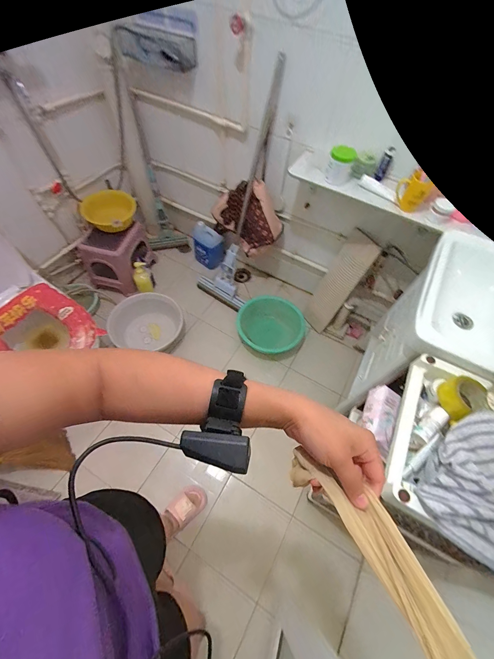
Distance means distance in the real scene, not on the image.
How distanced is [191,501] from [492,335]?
1.124 metres

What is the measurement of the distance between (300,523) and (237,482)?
0.978 feet

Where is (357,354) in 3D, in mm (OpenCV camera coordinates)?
(579, 129, 1438)

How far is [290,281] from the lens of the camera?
5.059ft

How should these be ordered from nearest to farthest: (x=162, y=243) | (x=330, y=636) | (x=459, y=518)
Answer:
1. (x=459, y=518)
2. (x=330, y=636)
3. (x=162, y=243)

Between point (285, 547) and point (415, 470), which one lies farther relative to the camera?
point (285, 547)

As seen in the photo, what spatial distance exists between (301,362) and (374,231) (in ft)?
2.535

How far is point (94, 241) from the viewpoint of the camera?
1.198 m

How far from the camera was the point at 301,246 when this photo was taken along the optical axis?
136.3 cm

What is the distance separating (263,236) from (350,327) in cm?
69.9

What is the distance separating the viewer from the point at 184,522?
0.997 metres

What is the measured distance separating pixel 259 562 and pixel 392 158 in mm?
1493

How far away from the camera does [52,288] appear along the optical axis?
3.254 feet

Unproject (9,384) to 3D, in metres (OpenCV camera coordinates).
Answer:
(-0.176, 0.040, 0.203)

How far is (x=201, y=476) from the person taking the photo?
3.816 feet

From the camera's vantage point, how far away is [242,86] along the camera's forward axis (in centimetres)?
89.7

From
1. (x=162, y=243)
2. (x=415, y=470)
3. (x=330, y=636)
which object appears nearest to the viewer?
(x=415, y=470)

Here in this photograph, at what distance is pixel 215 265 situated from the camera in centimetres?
157.6

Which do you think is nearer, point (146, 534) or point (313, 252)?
point (146, 534)

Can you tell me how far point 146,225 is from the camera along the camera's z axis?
1.440 meters

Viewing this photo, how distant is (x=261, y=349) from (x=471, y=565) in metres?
1.024

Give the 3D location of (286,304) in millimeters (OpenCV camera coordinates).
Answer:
(204, -127, 1416)

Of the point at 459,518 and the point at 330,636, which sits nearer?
the point at 459,518
